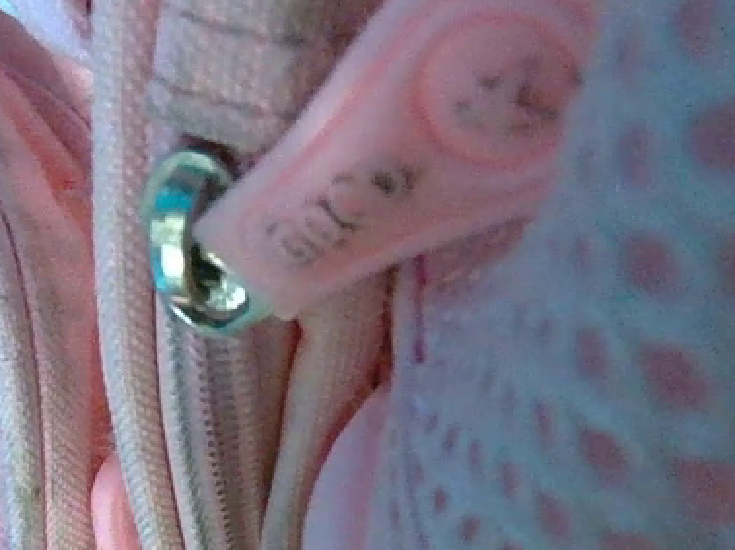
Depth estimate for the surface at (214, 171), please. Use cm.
approximately 6.9 cm
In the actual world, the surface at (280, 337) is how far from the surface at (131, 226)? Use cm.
approximately 1.9 cm
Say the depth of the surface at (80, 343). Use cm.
approximately 11.7 cm
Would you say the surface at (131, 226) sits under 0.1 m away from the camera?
yep
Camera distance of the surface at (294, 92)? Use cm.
approximately 6.5 cm
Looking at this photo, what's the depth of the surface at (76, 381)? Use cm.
approximately 11.7 cm
